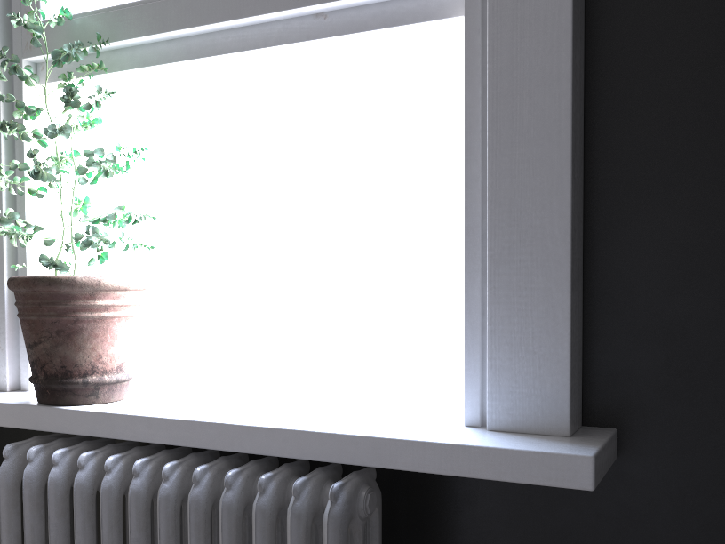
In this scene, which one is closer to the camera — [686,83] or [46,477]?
[686,83]

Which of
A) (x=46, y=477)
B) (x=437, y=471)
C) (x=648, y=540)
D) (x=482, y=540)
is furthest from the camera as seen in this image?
(x=46, y=477)

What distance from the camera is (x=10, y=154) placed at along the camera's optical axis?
2378mm

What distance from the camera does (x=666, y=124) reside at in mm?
1684

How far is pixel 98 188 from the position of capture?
8.98ft

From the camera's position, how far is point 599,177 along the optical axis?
1.74 m

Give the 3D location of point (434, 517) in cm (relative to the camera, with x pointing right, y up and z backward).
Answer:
(18, -60, -190)

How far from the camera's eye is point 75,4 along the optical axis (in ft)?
7.54

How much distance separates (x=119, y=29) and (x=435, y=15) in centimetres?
91

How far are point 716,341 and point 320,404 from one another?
0.97m

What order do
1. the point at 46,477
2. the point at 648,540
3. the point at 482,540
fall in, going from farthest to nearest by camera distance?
the point at 46,477 > the point at 482,540 > the point at 648,540

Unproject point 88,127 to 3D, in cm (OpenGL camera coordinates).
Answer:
(-80, 42, -231)

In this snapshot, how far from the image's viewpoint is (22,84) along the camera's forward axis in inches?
92.7

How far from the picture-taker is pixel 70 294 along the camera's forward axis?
2012mm

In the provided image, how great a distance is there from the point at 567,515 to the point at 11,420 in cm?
147

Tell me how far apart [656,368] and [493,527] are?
53 cm

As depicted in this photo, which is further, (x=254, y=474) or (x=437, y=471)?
(x=254, y=474)

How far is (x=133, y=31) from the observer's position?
2169 millimetres

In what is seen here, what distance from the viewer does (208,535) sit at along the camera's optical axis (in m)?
1.75

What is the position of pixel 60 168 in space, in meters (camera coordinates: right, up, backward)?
(-0.82, 0.28, -2.14)

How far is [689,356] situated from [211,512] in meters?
1.18

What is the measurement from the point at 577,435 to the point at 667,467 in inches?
8.4

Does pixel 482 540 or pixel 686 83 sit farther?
pixel 482 540
